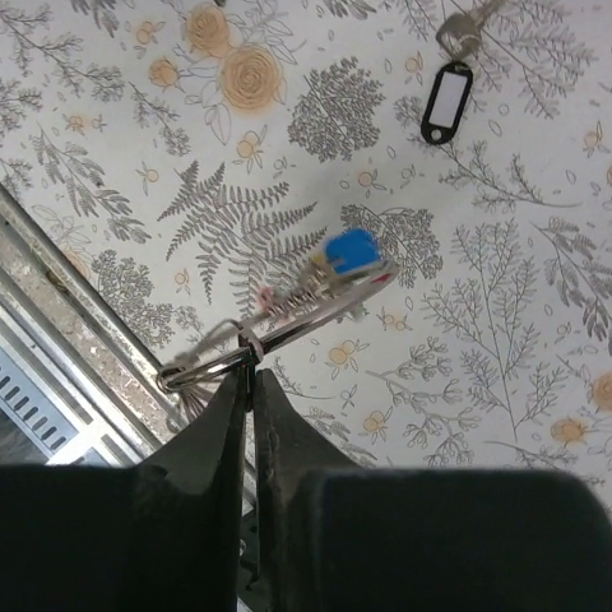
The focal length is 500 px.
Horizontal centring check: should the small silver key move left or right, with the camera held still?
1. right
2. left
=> 2
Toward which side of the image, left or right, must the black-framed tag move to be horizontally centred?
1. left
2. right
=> 1
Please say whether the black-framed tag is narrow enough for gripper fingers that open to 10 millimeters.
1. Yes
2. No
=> 2
